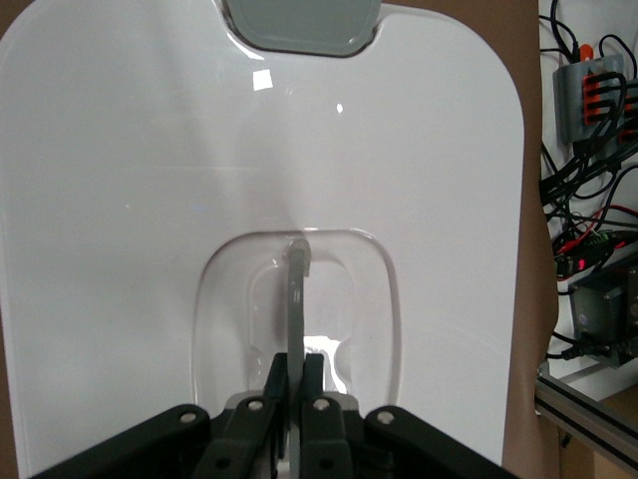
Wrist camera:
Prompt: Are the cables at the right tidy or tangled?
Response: The cables at the right are tangled together.

Prompt: Work out how far the lid at pixel (130, 200) is from the camera's viewpoint. Answer in cm. Tell me briefly.
Response: 15.1 centimeters.

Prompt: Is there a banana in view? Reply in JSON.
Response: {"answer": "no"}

Prompt: The surface at (391, 406) is how far from the camera (cm)? Tell me briefly.
Response: Around 11.4 centimeters.

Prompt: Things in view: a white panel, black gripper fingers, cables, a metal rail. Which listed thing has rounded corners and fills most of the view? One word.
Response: Panel

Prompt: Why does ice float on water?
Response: Ice floats because it is less dense than liquid water.

Prompt: What's the as-the-crow-flies distance from the surface at (272, 145) to the lid at pixel (130, 200) (cm)? Tell me briefly.
Response: Around 6.1 centimeters, point to point.

